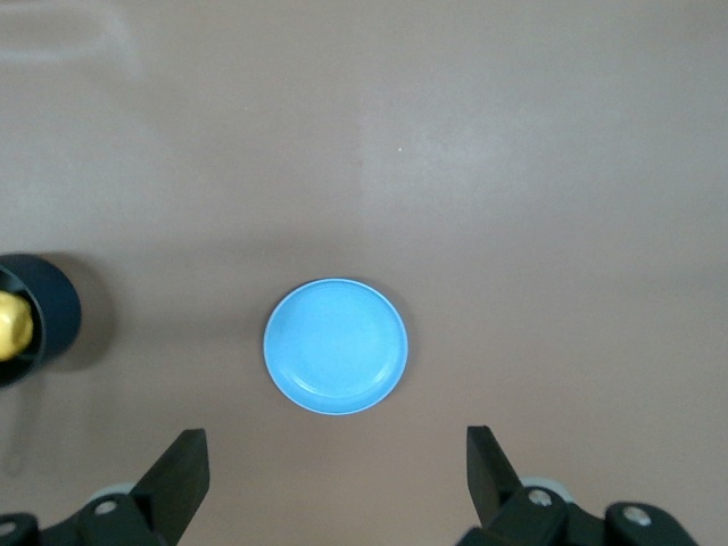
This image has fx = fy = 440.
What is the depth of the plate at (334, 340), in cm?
62.2
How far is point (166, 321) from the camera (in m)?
0.64
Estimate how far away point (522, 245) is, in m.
0.62
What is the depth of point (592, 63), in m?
0.57
